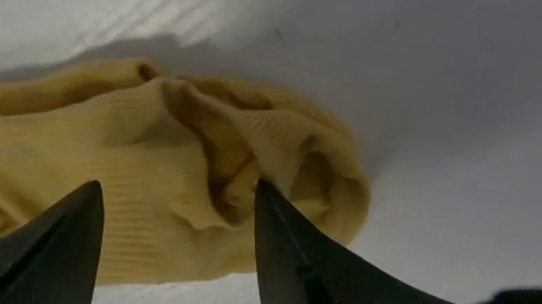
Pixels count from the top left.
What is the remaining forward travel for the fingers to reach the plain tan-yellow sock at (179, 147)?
about 1.2 cm
